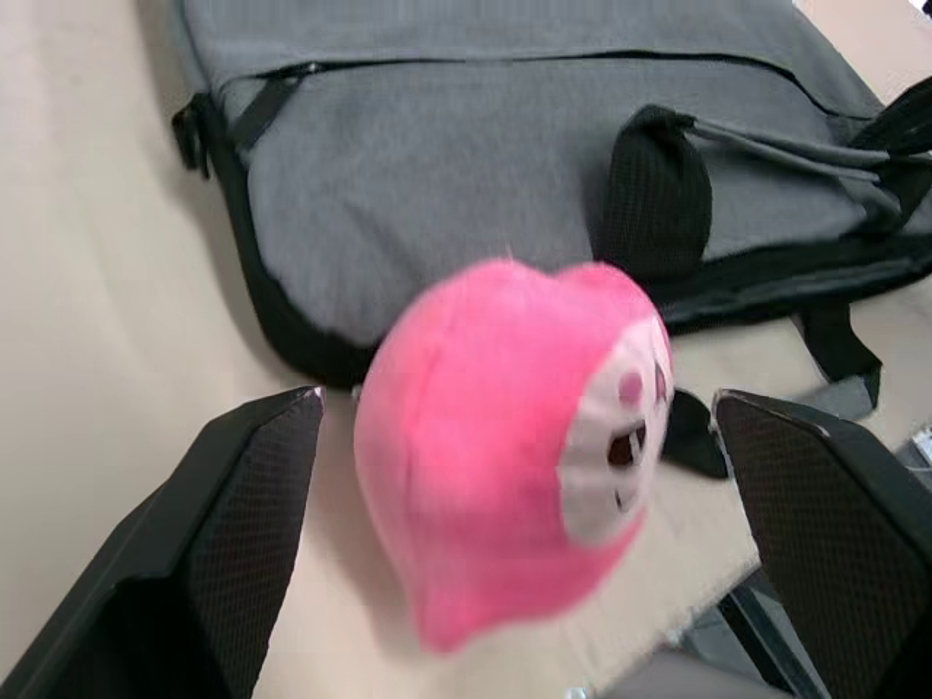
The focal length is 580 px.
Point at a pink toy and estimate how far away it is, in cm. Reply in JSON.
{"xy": [510, 452], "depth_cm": 10.7}
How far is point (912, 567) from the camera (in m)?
0.058
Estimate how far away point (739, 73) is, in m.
0.253
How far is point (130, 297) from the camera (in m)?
0.149
